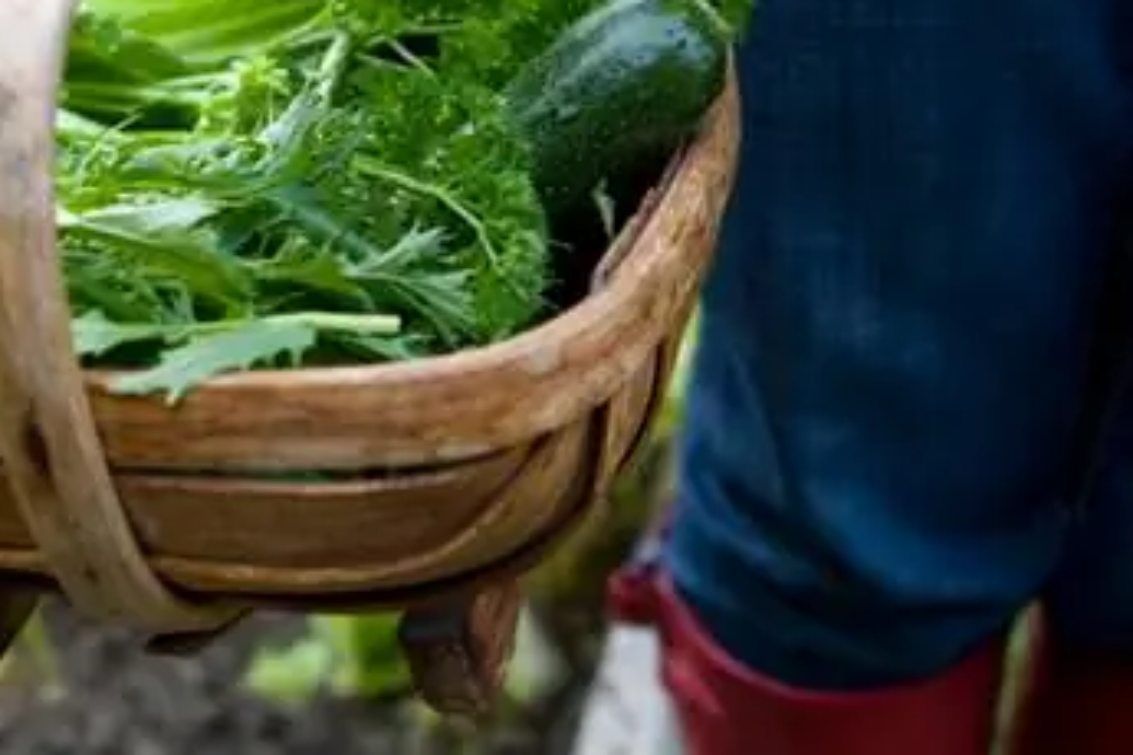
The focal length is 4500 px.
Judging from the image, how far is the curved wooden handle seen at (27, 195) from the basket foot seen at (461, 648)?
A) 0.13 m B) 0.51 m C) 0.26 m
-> C)
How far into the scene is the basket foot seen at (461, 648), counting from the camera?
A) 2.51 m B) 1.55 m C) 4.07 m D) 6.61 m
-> B)
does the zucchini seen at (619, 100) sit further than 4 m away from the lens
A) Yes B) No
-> B)
